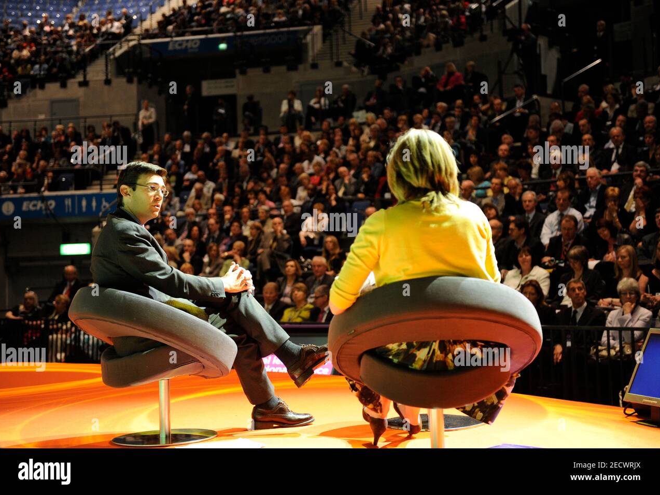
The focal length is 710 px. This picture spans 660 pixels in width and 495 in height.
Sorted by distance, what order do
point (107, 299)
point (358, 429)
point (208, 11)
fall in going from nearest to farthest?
1. point (107, 299)
2. point (358, 429)
3. point (208, 11)

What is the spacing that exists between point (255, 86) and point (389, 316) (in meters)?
14.3

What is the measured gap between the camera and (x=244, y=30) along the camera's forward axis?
15.6 meters

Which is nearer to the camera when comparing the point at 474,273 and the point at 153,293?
the point at 474,273

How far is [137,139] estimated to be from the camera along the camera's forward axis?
14129 millimetres

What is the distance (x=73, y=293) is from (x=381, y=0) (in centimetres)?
1017

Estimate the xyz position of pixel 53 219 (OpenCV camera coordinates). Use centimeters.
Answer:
(-511, -52, 1313)

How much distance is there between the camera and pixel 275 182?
10.4 meters

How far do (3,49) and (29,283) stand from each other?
635cm

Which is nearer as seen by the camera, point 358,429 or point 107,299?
point 107,299

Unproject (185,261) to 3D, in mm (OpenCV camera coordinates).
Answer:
(-1785, 173, 8795)

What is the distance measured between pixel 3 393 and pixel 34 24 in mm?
16388

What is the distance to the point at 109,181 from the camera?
13808 mm

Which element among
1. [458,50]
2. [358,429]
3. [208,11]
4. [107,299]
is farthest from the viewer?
[208,11]

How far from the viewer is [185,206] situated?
35.7 ft

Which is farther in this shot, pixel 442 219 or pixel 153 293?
pixel 153 293

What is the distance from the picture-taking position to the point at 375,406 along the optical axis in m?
2.70

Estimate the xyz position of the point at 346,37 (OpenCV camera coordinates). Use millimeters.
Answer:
(347, -4536, 15344)

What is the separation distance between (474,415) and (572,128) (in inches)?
269

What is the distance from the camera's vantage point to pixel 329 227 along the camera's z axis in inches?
328

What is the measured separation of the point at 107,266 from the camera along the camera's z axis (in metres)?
2.86

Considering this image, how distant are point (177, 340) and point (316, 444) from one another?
70 cm

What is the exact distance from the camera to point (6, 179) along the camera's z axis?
13.3 meters
